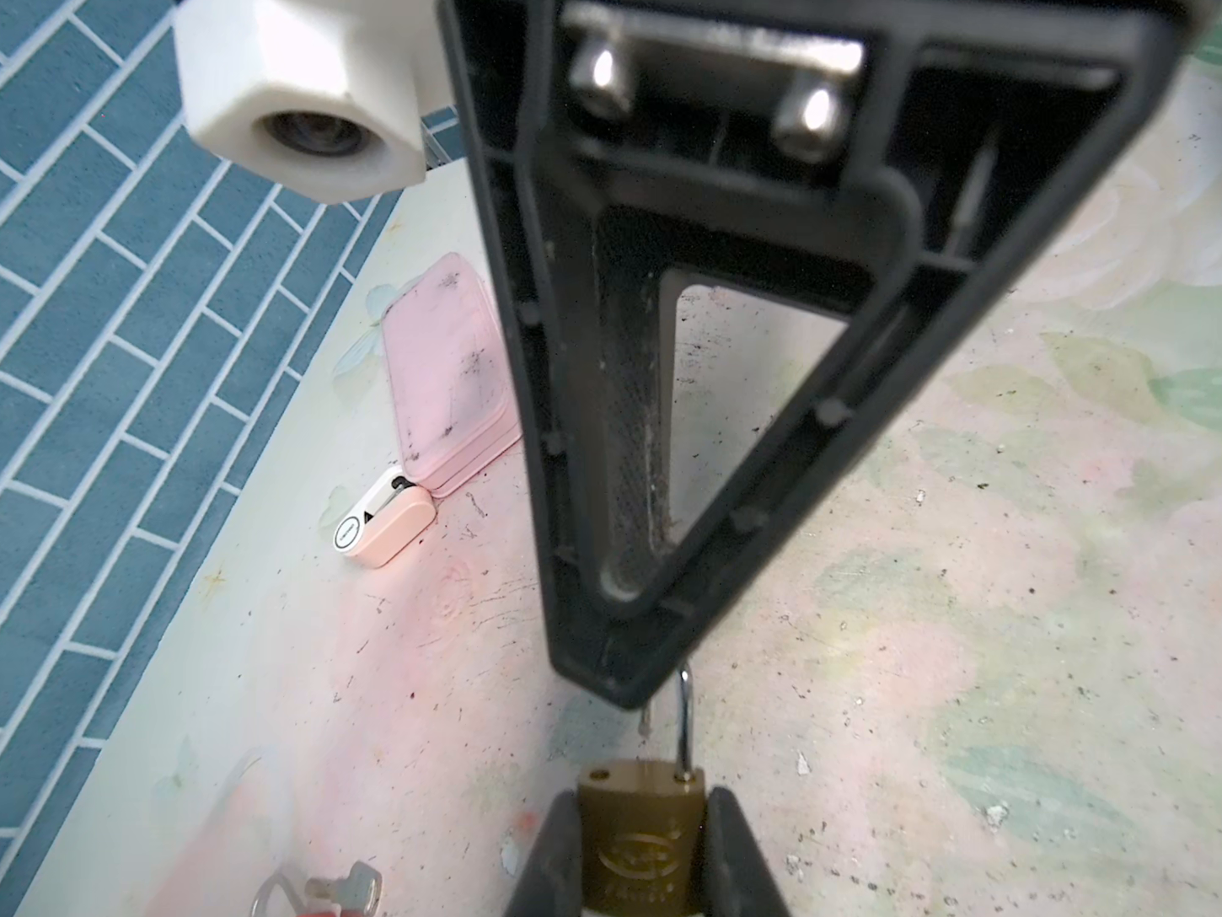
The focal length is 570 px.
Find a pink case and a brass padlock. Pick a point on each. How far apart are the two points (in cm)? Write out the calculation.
Pink case: at (439, 323), depth: about 42.4 cm
Brass padlock: at (641, 801), depth: about 8.7 cm
Offset in the image plane: about 22.0 cm
Depth offset = 42.4 - 8.7 = 33.7 cm
Total distance = sqrt(offset in the image plane^2 + depth offset^2) = sqrt(22.0^2 + 33.7^2) = 40.2 cm
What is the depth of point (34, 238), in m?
0.423
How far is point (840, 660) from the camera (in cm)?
22.8
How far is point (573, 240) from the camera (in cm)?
7.0
